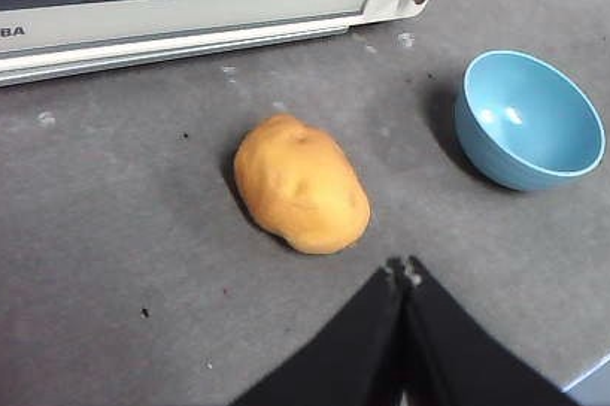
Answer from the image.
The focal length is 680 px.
The distance from the camera to the blue bowl is 56.2 centimetres.
The straight-line distance between the blue bowl at (528, 120) and the tan-orange potato at (303, 182) is 23.8 centimetres.
A grasp on the tan-orange potato requires a jaw opening of about 6.8 centimetres.
